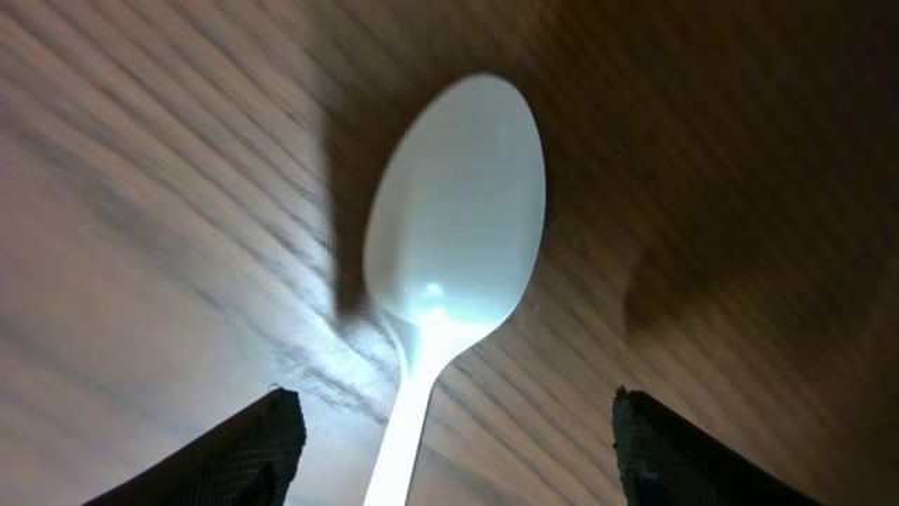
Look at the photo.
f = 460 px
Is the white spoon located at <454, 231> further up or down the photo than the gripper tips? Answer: up
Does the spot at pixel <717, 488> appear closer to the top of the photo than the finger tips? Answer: no
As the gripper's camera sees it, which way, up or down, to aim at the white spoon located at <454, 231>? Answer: up
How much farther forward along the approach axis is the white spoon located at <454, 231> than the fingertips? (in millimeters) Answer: 24 mm
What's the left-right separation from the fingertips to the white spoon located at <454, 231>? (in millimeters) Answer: right by 1 mm
